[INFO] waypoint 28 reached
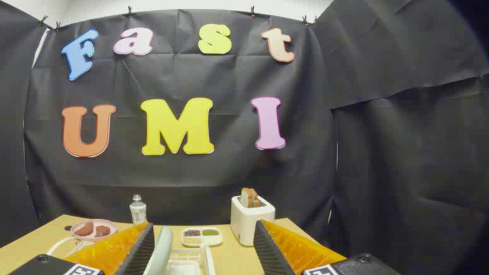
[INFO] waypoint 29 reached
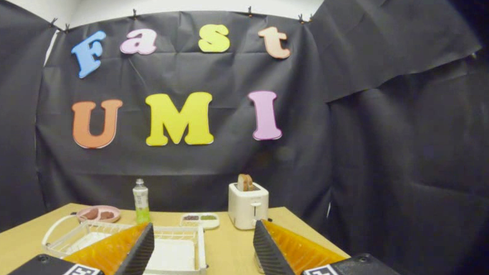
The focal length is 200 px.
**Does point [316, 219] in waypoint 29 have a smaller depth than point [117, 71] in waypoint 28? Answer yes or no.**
No.

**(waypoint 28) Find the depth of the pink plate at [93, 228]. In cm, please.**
56.7

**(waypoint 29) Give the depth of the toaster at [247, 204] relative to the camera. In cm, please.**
67.3

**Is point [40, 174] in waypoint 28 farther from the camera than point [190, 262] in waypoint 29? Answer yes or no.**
Yes.

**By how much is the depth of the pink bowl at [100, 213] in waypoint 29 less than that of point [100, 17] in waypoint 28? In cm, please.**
18.8

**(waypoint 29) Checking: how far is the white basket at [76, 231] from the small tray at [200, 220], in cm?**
48.2

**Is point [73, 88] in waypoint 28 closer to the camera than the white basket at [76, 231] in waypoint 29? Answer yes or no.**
No.

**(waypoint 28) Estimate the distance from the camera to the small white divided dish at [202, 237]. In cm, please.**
66.2

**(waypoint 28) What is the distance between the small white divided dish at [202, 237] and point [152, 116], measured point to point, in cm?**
65.8

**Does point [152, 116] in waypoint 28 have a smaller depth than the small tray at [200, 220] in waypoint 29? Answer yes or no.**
No.

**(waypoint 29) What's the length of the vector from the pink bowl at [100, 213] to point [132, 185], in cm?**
26.2

